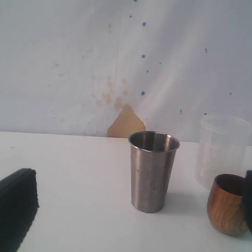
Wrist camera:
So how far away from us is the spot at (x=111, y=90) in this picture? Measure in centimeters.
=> That's 71.8 cm.
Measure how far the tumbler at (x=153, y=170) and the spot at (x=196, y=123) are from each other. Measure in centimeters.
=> Roughly 38.1 cm.
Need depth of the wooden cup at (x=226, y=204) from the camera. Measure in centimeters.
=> About 38.8 cm from the camera.
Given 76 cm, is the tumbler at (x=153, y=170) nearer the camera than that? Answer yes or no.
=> yes
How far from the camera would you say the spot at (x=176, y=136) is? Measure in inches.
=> About 30.1 in.
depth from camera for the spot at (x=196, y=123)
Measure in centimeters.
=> About 74.9 cm.
